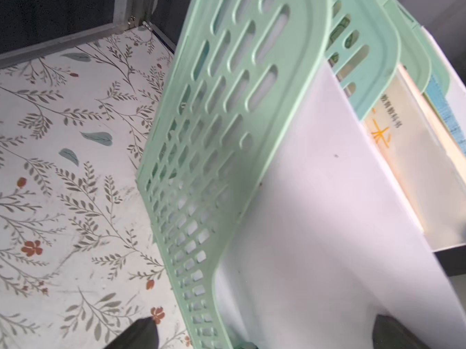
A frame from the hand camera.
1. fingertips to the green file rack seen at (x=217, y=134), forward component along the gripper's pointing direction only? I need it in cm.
Roughly 8.1 centimetres ahead of the tips.
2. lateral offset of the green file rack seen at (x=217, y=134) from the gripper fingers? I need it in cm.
2.7 centimetres to the left or so.
